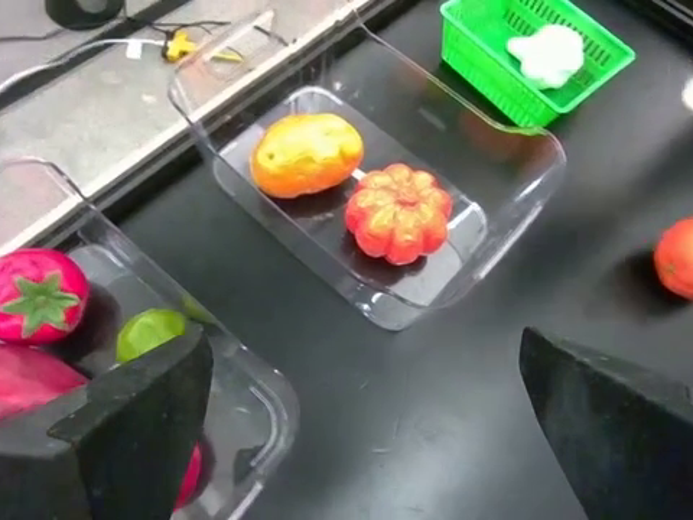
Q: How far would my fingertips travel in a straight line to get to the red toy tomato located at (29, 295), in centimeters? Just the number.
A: 28.5
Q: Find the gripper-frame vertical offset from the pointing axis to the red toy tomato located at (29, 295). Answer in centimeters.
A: 6.8 down
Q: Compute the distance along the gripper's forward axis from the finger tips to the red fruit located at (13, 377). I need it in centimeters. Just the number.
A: 15.1
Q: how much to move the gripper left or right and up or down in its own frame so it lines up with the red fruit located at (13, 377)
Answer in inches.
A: 8.1 left and 4.3 down
